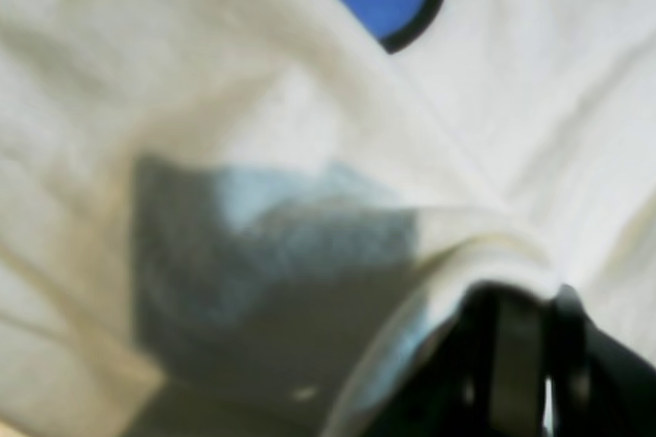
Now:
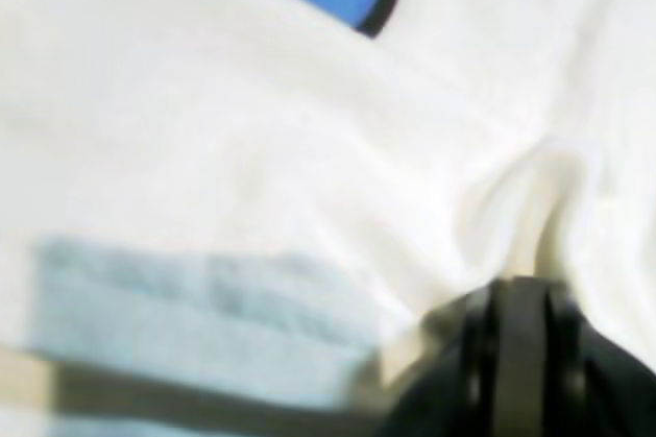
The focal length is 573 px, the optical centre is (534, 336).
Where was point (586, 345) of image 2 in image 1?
on the gripper
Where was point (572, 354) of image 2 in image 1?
on the gripper
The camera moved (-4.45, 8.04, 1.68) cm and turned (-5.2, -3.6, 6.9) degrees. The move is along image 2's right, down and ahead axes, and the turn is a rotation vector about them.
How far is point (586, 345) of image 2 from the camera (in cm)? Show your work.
Same point in image 1: it moves with the camera, so can't triangulate
Depth: about 9.5 cm
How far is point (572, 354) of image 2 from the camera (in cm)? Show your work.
Same point in image 1: it moves with the camera, so can't triangulate
Depth: about 9.3 cm
